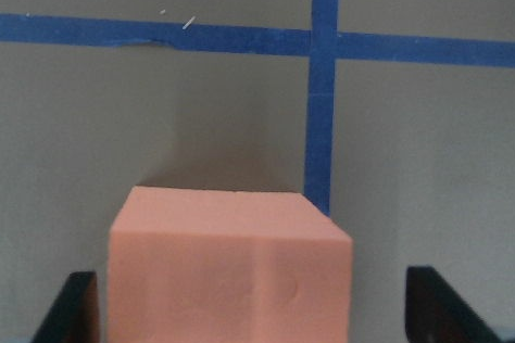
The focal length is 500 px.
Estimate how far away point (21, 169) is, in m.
0.18
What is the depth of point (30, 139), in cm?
18.0
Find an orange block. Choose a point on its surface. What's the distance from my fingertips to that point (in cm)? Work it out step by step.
Where the fingertips would meet: pixel (248, 281), depth ≈ 16.0 cm
Orange block: pixel (220, 274), depth ≈ 12.2 cm
Ahead = object depth − fingertip depth = 12.2 − 16.0 = -3.8 cm
Right of the fingertips ≈ -1.0 cm
Down from the fingertips ≈ -1.5 cm
Distance = √(ahead² + right² + down²) = √((-3.8)² + (-1.0)² + (-1.5)²) = 4.2 cm
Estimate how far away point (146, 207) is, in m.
0.15
